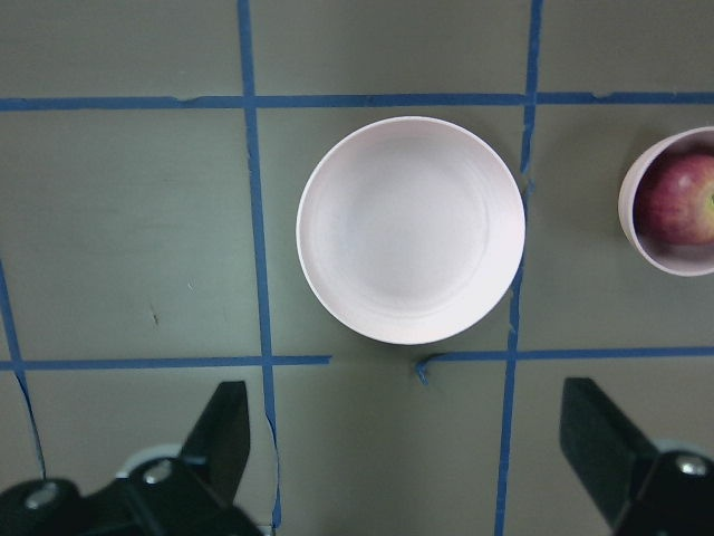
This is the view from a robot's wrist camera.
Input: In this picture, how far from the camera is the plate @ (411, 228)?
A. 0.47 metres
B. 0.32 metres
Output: A.
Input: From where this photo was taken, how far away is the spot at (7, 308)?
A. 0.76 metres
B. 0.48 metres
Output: B.
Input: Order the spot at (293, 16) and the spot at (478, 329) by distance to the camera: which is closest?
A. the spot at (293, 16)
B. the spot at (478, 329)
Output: A.
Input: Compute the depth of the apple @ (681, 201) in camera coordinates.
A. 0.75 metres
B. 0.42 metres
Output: B.
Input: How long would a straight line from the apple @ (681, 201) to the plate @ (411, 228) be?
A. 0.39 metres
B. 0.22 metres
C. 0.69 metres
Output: B.
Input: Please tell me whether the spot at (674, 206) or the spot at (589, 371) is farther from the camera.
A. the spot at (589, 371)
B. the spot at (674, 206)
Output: A.
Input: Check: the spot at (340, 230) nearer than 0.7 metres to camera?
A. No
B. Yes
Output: B.
